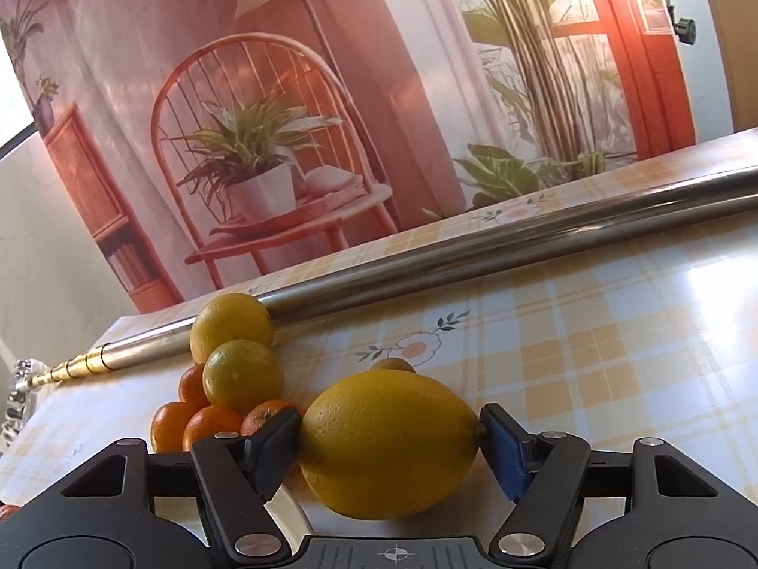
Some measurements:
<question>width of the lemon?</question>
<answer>roughly 2.0in</answer>
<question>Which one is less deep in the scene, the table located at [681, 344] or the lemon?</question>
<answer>the lemon</answer>
